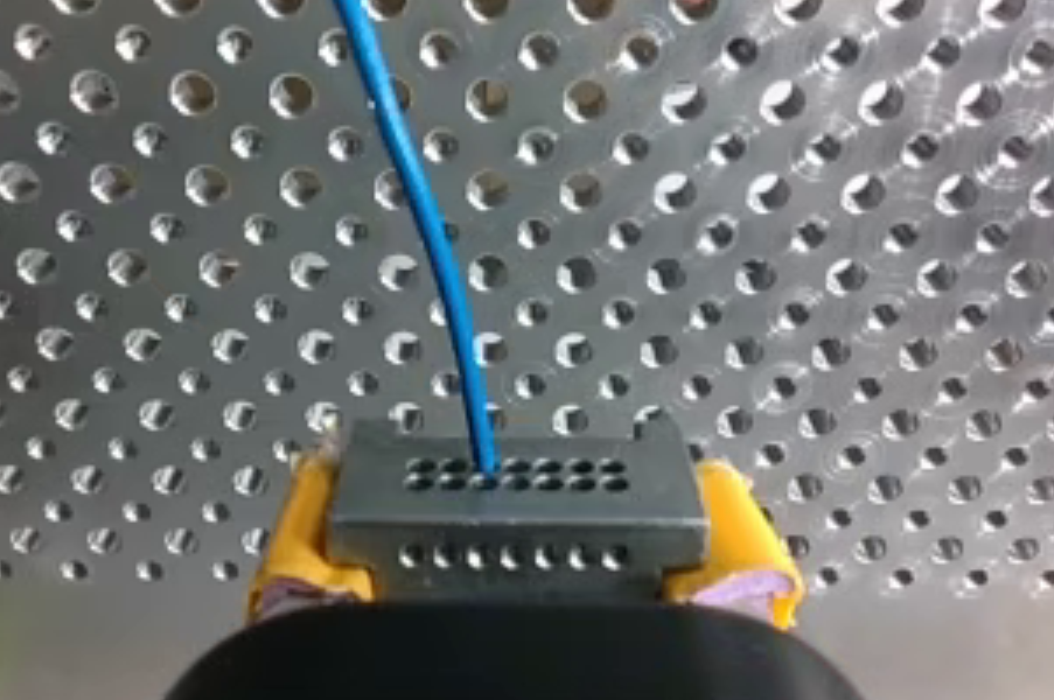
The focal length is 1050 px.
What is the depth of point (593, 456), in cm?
12.3
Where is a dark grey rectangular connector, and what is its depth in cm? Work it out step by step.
Location: (569, 526)
Edges: (330, 509), (702, 509)
Span in the image = 702 − 330 = 372 px
Actual span ≈ 4.0 cm
Distance from the camera = focal length × actual span ÷ span in the image = 1050 × 4.0 ÷ 372 = 11.3 cm
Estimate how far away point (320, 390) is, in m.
0.253
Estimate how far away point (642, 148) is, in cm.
22.4
